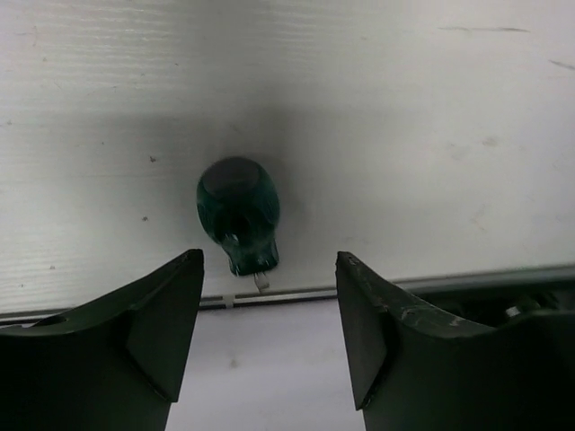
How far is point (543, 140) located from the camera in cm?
17.6

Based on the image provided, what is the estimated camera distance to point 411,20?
12.7cm

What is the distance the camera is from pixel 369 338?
9.0 centimetres

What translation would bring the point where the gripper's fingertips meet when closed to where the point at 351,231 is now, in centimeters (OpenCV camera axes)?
(4.5, -1.0, 4.9)

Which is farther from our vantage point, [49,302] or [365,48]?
[49,302]

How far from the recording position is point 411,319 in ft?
0.250

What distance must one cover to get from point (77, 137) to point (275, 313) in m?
0.160

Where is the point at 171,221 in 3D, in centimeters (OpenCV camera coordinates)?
(-5.4, 0.1, 17.3)

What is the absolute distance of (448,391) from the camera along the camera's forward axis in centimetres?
5.5

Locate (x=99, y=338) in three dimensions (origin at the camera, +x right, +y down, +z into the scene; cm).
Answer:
(-3.5, 2.3, 6.7)

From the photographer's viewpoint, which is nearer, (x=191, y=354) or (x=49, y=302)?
(x=49, y=302)

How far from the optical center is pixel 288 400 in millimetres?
359

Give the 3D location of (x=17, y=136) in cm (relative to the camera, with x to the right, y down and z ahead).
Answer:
(-10.0, -3.1, 13.3)

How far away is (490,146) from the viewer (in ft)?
0.568

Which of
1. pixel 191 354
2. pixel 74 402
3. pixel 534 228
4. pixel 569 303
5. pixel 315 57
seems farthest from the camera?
pixel 569 303

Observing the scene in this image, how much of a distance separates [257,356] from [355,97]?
0.707 feet

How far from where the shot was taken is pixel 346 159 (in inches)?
6.47

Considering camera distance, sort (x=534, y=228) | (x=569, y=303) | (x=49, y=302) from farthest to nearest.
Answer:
(x=569, y=303)
(x=534, y=228)
(x=49, y=302)

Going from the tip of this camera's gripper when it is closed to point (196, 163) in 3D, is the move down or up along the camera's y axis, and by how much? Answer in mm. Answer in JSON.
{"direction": "up", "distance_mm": 41}

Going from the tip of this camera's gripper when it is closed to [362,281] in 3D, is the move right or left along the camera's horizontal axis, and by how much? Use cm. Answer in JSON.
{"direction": "right", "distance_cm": 3.0}

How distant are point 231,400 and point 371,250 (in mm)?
221

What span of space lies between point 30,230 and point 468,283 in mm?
274

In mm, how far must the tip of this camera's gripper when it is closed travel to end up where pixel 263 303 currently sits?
92

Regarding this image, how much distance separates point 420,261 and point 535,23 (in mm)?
140

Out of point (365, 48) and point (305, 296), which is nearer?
point (365, 48)

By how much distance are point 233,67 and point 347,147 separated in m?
0.062

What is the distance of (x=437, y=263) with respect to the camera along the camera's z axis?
0.234 metres
